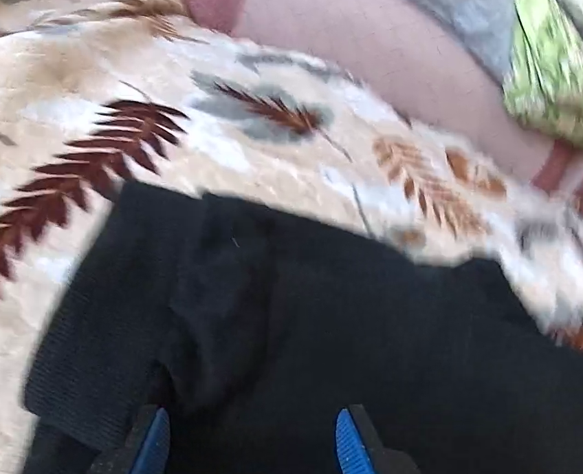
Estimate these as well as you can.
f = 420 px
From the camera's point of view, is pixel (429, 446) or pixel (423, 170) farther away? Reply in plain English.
Of pixel (423, 170) and pixel (429, 446), the camera is farther from pixel (423, 170).
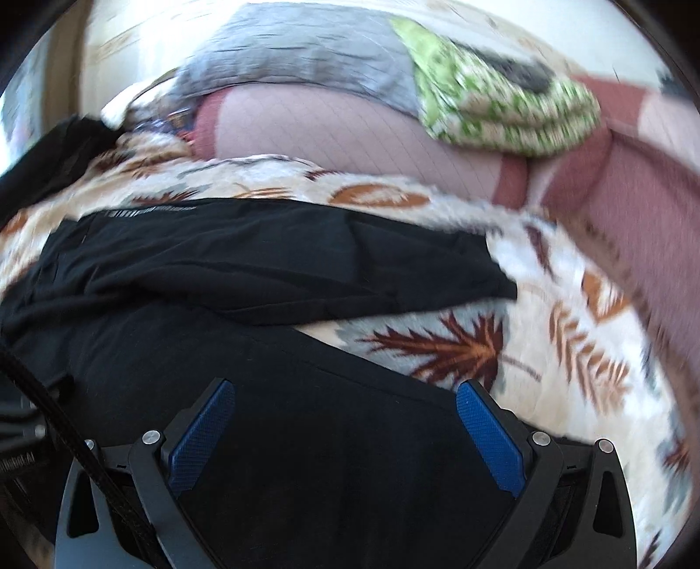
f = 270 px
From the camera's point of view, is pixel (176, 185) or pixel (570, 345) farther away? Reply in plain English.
Of pixel (570, 345) and pixel (176, 185), the camera is farther from pixel (176, 185).
